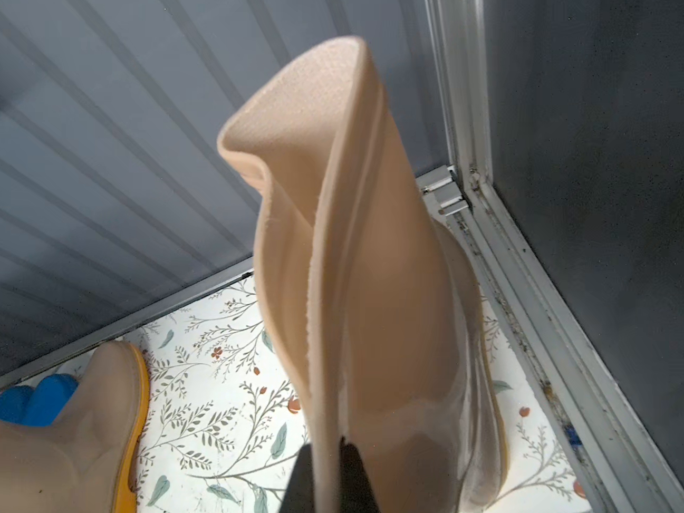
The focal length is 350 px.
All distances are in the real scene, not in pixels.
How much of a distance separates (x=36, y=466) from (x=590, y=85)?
0.49 meters

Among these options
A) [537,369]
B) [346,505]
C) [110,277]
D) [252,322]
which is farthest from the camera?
[110,277]

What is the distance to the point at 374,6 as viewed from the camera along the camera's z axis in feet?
0.99

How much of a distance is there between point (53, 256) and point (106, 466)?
24.1 centimetres

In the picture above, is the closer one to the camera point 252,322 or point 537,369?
point 537,369

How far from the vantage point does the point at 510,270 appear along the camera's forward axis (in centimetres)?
36.8

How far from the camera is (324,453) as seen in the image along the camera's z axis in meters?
0.07

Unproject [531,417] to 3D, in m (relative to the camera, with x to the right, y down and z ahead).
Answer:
(0.149, 0.118, 0.282)

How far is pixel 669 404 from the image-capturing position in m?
0.23

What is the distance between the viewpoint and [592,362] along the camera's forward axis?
315 millimetres

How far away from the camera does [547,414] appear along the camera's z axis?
0.28 m

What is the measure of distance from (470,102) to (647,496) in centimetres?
33.4

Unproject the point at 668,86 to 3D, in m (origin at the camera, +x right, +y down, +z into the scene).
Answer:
(0.127, -0.061, 0.142)

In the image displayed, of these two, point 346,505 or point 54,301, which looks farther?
point 54,301

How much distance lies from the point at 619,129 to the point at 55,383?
23.98 inches

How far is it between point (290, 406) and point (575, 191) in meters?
0.30

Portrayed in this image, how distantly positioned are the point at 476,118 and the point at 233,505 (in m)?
0.43

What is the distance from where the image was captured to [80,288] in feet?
1.58

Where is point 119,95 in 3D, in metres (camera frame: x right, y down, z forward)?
(-0.196, -0.132, 0.309)

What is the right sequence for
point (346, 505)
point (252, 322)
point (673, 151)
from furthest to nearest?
point (252, 322) → point (673, 151) → point (346, 505)

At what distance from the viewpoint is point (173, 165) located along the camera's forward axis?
37.2 cm

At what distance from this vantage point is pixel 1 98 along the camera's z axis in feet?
0.95

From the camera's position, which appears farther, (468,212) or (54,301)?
(54,301)
